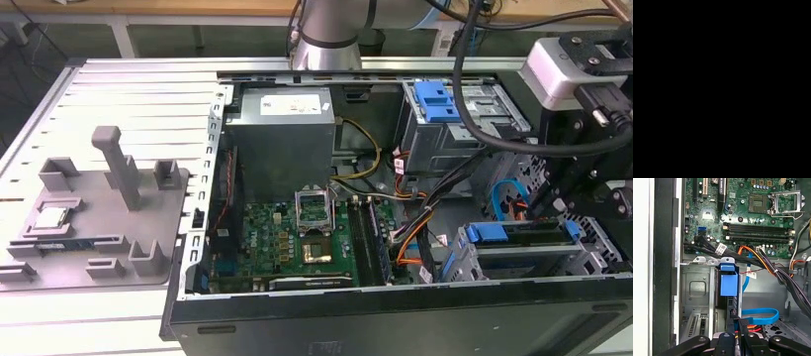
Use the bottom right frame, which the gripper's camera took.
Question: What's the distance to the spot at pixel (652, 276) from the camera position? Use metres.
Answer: That's 0.159 metres.

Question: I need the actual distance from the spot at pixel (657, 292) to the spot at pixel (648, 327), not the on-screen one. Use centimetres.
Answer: About 3.9 centimetres apart.

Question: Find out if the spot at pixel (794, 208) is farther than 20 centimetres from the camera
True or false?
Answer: true

